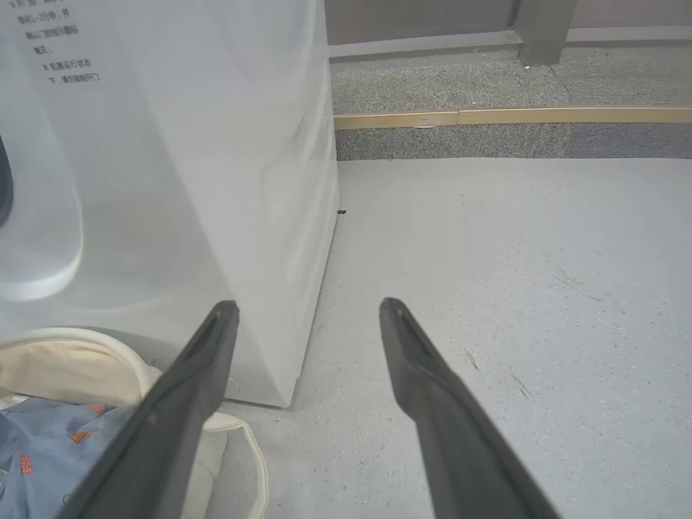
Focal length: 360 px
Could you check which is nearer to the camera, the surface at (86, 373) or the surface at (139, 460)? The surface at (139, 460)
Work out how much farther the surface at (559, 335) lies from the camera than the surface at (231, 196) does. 0.315 metres
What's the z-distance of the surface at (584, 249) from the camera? 0.683 metres
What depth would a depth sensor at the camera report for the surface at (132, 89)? 0.161 metres
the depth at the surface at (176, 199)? 0.210 metres
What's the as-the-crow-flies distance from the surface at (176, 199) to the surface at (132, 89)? 0.067 metres
